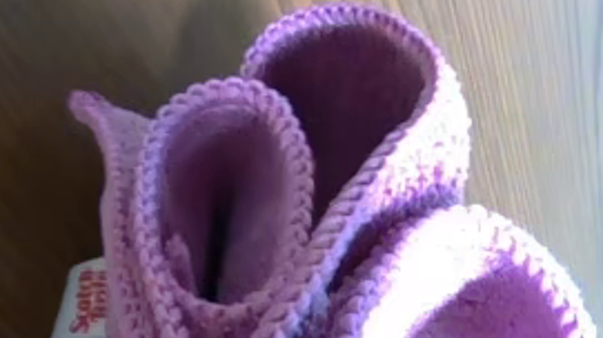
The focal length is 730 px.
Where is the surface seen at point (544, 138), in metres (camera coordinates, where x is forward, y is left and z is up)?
(0.392, -0.119, 0.013)

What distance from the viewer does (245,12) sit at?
0.20m

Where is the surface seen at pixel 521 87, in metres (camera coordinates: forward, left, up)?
(0.359, -0.098, 0.036)

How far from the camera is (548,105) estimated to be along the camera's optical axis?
0.39 metres

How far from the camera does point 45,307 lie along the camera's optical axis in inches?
5.89

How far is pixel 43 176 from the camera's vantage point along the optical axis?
0.15 metres

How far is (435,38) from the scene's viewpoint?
28.5cm

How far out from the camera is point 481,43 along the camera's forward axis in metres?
0.32

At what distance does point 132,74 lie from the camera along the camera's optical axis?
0.17 meters

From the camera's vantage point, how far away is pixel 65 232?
0.15 meters

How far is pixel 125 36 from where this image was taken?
0.535ft

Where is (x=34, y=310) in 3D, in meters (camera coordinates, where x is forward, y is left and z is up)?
(0.147, 0.058, -0.030)
